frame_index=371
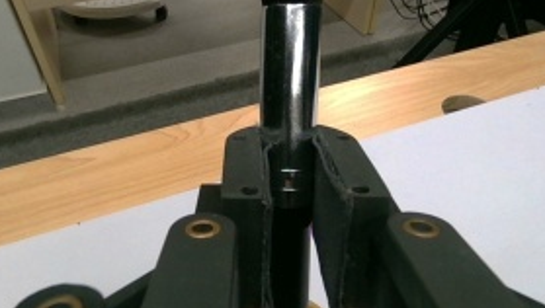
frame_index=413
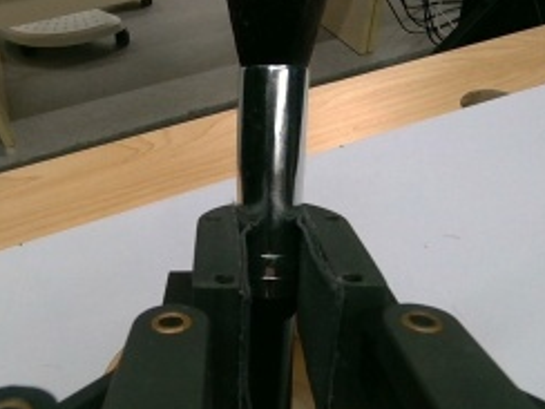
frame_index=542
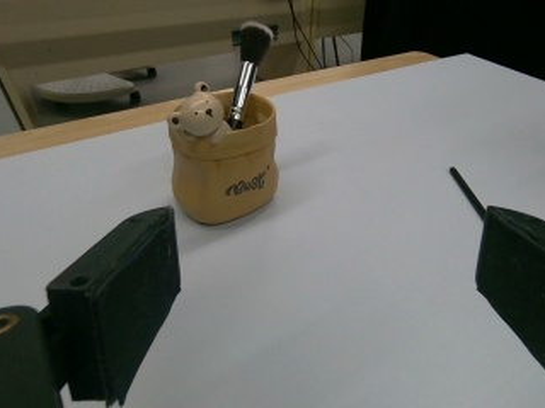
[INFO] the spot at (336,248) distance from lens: 27.0 centimetres
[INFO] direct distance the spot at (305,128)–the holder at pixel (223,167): 18.2 centimetres
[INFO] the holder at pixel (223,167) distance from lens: 25.9 centimetres
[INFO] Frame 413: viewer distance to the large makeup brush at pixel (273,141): 8.3 centimetres
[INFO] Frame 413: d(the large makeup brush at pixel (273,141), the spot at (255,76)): 1.1 centimetres
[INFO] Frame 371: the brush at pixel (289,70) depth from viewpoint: 8.3 centimetres
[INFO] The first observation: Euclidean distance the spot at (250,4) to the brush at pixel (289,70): 189.9 centimetres
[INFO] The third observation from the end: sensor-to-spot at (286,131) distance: 8.6 centimetres
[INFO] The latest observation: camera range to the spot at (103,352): 6.5 centimetres
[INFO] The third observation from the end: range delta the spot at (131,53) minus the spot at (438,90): 114.6 centimetres
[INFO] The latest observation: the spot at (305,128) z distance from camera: 41.6 centimetres
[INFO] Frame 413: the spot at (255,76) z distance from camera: 8.3 centimetres
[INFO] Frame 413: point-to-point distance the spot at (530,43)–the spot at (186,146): 32.5 centimetres
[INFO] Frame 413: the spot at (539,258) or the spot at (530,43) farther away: The spot at (530,43)
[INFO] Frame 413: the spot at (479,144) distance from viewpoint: 32.1 centimetres
